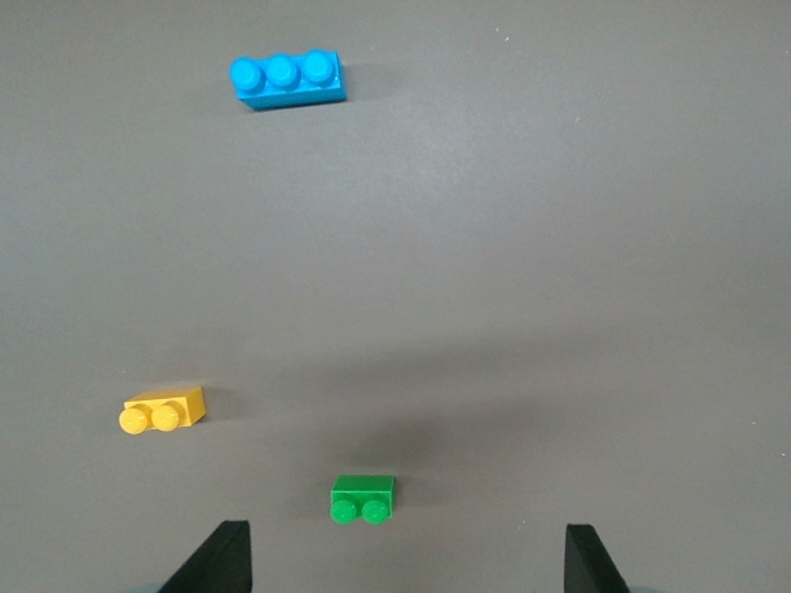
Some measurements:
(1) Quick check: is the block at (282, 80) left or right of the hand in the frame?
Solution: left
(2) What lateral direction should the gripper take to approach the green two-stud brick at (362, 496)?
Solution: left
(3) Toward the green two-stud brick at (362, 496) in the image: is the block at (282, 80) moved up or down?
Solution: down
